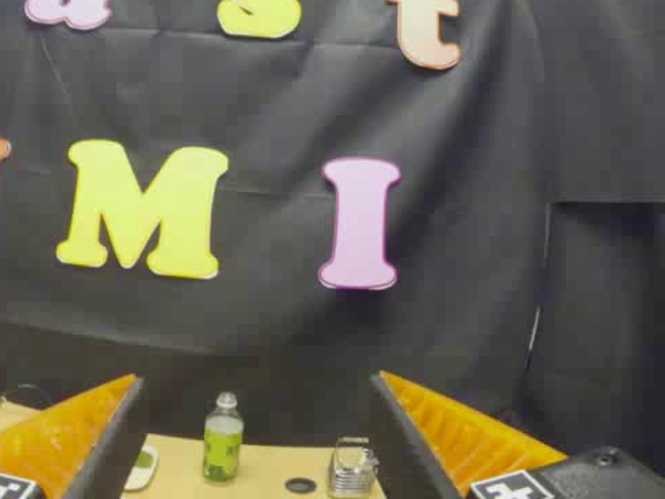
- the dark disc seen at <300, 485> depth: 68 cm
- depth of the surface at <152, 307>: 87 cm
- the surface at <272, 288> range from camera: 91 cm
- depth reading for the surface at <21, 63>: 75 cm
